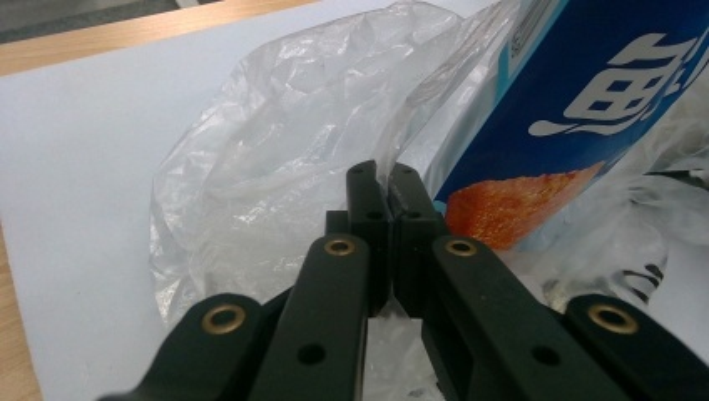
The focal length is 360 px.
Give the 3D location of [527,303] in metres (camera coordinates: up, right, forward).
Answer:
(-0.017, 0.029, 0.061)

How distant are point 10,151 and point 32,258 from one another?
0.267 ft

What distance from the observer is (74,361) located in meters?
0.174

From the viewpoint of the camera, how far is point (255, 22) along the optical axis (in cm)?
32.9

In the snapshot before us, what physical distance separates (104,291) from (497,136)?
0.206 m

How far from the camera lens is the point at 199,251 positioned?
195 mm

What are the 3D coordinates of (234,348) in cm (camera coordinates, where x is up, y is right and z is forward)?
(-2.2, -1.8, 5.4)

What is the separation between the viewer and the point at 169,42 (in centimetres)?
29.7

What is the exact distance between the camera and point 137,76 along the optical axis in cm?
27.3

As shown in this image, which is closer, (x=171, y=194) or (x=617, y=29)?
(x=617, y=29)

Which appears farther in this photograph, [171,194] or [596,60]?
[171,194]

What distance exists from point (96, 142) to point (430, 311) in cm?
25.2

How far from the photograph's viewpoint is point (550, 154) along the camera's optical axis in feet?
0.419

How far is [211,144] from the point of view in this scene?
228 mm

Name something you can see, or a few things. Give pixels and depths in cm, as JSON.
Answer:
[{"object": "pouch", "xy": [586, 107], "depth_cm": 11.0}, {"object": "plastic bag", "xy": [276, 167], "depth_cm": 22.0}]

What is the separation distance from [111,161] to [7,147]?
2.50 inches

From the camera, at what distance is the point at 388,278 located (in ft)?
0.299

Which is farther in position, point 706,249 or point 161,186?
point 706,249
